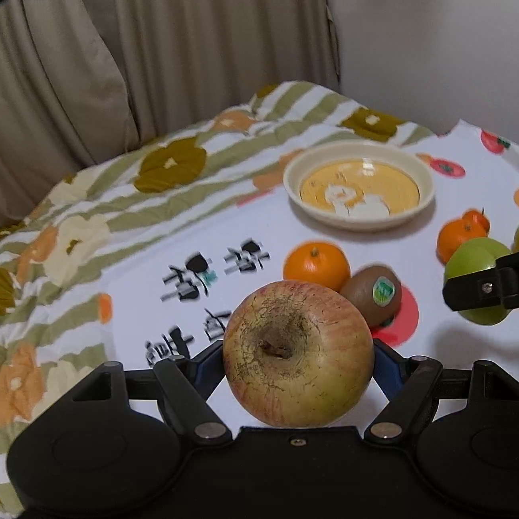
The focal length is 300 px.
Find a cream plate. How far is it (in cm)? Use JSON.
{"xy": [418, 176], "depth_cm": 37.7}
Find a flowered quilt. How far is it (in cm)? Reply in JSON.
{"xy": [83, 208], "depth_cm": 78.9}
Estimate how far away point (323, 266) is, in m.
0.26
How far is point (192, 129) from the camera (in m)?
1.12
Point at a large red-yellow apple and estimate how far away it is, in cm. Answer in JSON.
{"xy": [299, 353], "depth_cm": 11.5}
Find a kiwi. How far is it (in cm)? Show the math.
Location: (371, 298)
Endpoints: (357, 271), (395, 316)
Apparent span = √((395 - 357)² + (316 - 271)²) = 59 px
Physical span ≈ 5.2 cm
Depth = focal length · physical span / apparent span = 300 · 5.2 / 59 = 26.4 cm
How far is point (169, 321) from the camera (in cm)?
29.2
